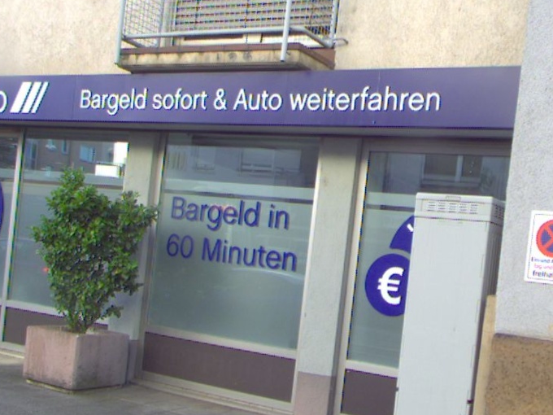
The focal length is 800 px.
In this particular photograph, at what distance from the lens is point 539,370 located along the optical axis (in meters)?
4.43

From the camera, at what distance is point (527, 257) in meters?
4.59

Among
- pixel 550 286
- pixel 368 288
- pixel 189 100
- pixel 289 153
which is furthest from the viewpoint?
pixel 289 153

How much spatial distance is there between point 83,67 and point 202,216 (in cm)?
220

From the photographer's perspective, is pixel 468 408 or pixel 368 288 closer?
pixel 468 408

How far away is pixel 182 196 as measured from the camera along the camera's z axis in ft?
27.8

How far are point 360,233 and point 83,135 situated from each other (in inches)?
165

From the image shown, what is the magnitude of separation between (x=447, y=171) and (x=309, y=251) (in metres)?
2.31

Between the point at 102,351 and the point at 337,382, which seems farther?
the point at 102,351

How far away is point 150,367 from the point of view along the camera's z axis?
793 cm

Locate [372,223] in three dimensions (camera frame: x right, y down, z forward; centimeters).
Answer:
(86, 14, 708)

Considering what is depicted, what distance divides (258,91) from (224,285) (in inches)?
71.7

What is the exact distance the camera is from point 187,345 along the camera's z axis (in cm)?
774

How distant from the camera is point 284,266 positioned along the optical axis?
7243 millimetres

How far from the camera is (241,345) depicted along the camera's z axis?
24.2 ft

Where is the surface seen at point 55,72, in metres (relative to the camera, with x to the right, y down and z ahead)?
(-2.34, -1.37, 9.02)

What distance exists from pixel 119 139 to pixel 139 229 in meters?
2.16

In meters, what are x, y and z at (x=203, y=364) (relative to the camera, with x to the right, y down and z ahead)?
(-0.68, 1.44, 7.57)

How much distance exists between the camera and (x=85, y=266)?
752 centimetres

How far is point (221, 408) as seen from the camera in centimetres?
721

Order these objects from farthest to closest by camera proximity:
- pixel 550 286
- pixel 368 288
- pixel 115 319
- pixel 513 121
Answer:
pixel 115 319 → pixel 368 288 → pixel 513 121 → pixel 550 286

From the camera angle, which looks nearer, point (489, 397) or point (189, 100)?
point (489, 397)

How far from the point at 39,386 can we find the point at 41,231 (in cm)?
136
